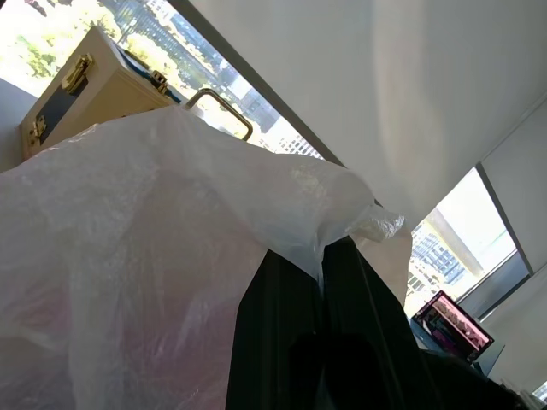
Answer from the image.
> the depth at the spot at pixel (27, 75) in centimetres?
67.8
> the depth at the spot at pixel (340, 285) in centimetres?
6.8
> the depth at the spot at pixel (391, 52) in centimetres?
91.0
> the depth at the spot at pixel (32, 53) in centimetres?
65.8
